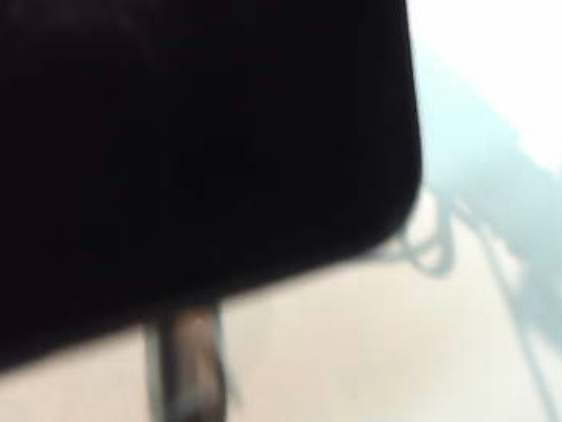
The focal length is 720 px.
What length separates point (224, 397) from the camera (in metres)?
0.197

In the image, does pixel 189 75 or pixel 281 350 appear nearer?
pixel 189 75

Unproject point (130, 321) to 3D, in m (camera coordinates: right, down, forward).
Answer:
(-0.016, 0.012, 0.079)

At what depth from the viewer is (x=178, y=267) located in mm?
82

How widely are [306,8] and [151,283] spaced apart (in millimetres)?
39

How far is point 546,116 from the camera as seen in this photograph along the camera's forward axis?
0.322m

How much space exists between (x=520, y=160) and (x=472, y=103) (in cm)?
3.2

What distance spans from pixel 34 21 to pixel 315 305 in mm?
159

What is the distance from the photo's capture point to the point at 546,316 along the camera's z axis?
274 millimetres

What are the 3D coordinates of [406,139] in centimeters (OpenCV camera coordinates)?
(1.7, -1.0, 9.8)

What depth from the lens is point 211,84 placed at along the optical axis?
0.279 ft

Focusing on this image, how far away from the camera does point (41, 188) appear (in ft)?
0.248

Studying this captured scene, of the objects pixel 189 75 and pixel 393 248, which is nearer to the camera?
pixel 189 75

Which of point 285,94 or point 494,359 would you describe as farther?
point 494,359

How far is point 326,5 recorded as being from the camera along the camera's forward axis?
9.2 cm

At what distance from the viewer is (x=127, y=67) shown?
80 mm

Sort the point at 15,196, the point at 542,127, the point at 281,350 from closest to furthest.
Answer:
1. the point at 15,196
2. the point at 281,350
3. the point at 542,127

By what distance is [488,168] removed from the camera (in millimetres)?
287

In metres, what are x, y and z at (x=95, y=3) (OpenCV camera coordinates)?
(-0.020, -0.022, 0.079)

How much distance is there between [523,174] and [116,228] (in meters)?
0.250

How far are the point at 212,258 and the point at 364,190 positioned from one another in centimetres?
2.4

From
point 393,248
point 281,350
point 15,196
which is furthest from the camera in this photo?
point 393,248
